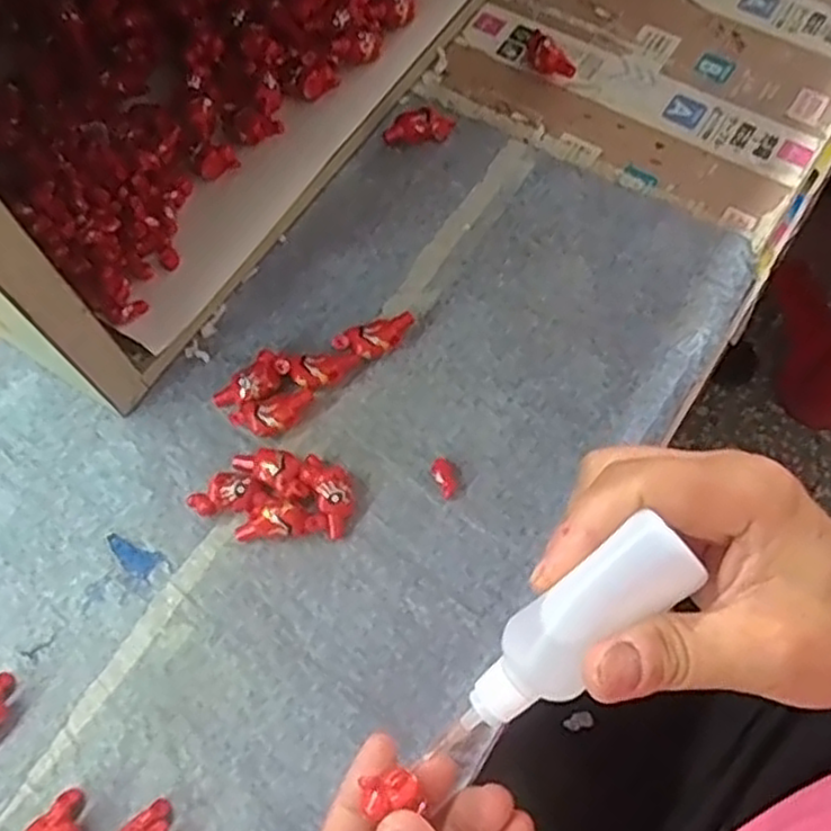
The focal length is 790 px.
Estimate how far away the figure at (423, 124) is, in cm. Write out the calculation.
Endpoints: (384, 131), (455, 124)
Actual size ≈ 3.9 cm
Apparent size = √((455 − 384)² + (131 − 124)²) = 71 px
Depth = focal length × actual size / apparent size = 790 × 3.9 / 71 = 43.4 cm
